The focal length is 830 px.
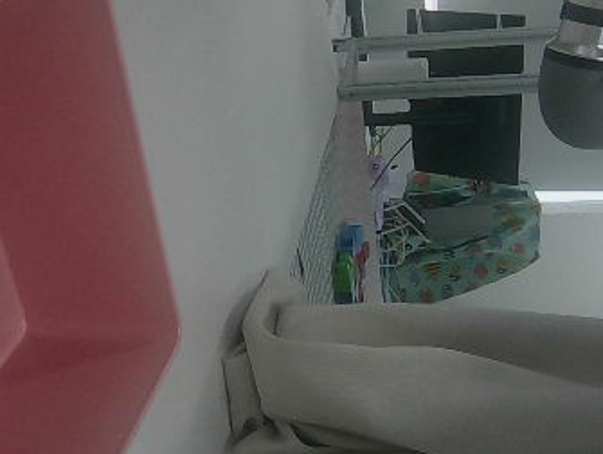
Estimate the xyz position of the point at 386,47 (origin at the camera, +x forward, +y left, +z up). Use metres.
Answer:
(1.911, -0.196, 0.415)

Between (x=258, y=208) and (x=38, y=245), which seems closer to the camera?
(x=38, y=245)

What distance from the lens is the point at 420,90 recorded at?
164.1 cm

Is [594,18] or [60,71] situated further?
[594,18]

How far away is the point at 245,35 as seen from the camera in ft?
3.380

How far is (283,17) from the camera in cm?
122.9

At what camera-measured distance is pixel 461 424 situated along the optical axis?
0.876 metres

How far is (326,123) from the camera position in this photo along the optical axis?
156.4 centimetres

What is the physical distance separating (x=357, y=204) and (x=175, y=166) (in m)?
1.173

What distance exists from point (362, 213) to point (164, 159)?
125.8cm

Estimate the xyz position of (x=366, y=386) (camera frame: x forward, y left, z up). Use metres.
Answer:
(0.877, -0.068, -0.167)

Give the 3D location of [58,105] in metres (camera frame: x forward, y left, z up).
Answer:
(0.444, 0.132, 0.066)

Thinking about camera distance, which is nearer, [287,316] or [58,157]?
[58,157]

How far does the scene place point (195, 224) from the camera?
0.834 m

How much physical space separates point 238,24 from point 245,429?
47.8 cm

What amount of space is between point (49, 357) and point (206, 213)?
0.388 m

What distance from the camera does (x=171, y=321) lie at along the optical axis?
1.653ft

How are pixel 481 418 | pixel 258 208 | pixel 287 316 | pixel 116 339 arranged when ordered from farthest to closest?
1. pixel 258 208
2. pixel 287 316
3. pixel 481 418
4. pixel 116 339

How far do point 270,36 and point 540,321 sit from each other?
0.527 meters

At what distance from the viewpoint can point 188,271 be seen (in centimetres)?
81.5

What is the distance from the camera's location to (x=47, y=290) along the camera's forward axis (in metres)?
0.506

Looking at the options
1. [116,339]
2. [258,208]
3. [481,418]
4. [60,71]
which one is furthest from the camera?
[258,208]

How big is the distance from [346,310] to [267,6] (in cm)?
44.2
